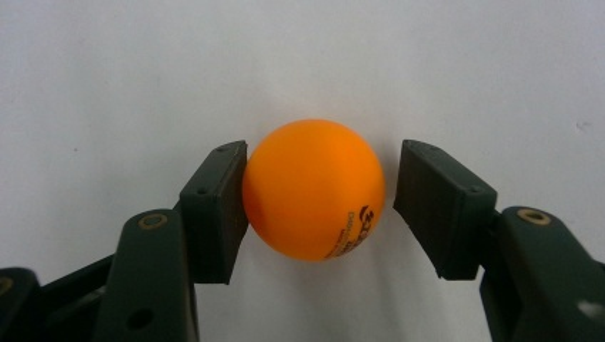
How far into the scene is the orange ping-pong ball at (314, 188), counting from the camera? 2.9 inches
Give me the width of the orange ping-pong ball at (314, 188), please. 1.4 inches
